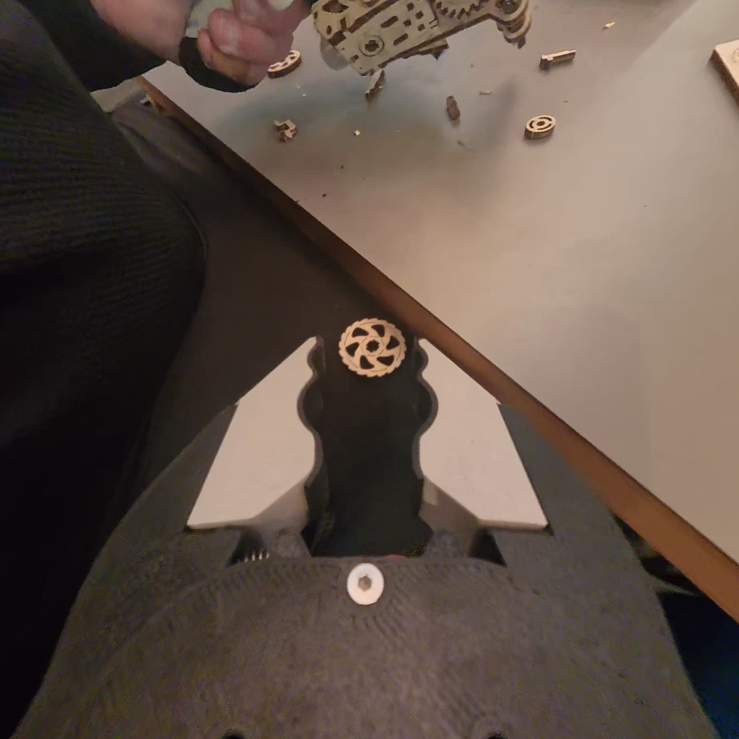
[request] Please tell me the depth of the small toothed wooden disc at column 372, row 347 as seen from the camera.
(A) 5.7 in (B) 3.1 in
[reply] A
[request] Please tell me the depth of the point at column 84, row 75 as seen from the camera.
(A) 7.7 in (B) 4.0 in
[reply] A
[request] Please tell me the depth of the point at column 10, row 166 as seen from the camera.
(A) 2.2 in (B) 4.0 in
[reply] B
